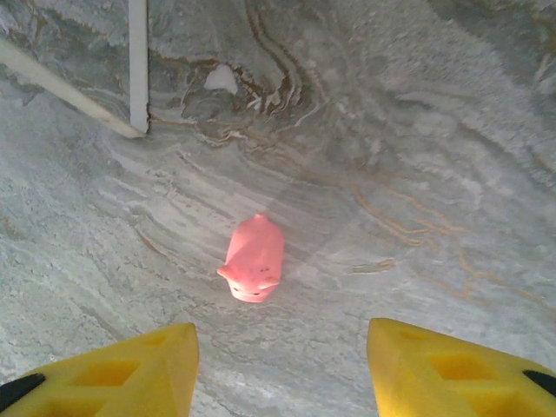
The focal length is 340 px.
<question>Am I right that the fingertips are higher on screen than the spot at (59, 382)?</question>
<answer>Yes.</answer>
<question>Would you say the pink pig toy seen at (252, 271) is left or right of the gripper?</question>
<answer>Should be left.</answer>
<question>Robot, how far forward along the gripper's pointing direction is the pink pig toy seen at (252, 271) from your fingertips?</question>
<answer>78 millimetres from the fingertips.</answer>
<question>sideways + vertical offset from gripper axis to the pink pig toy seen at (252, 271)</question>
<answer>Move 15 millimetres to the left and 34 millimetres down.</answer>
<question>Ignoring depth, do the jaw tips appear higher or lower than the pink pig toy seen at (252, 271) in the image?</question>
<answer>In the image, the jaw tips appear lower than the pink pig toy seen at (252, 271).</answer>
